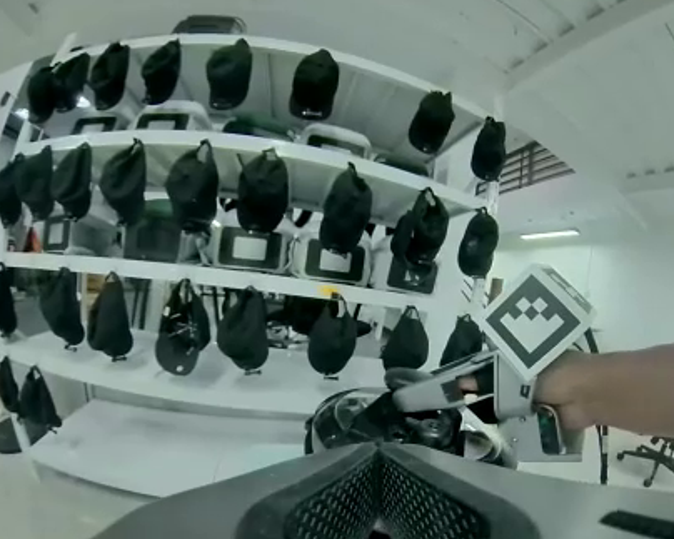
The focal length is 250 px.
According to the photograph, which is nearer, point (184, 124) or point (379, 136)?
point (184, 124)

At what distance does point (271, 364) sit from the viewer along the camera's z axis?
40.12 inches

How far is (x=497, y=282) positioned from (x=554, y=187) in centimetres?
174.6

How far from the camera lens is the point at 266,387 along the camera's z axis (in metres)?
0.823

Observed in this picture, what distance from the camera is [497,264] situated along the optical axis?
4789 millimetres

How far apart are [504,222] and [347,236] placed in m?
5.176

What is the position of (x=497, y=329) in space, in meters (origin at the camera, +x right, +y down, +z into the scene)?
(0.122, 0.042, 0.164)

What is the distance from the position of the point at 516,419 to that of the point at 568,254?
4971 millimetres

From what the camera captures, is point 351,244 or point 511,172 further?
point 511,172

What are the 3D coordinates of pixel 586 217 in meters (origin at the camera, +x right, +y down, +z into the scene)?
(3.994, -1.067, 3.034)

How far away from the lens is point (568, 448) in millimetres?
121

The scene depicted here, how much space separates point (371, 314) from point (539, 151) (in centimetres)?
398.2

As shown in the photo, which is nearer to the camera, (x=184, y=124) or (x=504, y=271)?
(x=184, y=124)

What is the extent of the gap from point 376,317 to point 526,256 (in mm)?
4055

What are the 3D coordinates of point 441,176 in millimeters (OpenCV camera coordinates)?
(601, -577, 1424)

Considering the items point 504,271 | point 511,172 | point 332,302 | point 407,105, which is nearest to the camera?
point 332,302

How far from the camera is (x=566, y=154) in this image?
1841mm

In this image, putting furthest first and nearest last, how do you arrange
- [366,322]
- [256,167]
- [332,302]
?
1. [366,322]
2. [332,302]
3. [256,167]

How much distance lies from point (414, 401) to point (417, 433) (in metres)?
0.031

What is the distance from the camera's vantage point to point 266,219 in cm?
75.9

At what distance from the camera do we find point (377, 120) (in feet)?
3.940

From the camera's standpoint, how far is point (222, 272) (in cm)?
75.2

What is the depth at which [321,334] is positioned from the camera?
2.402 ft
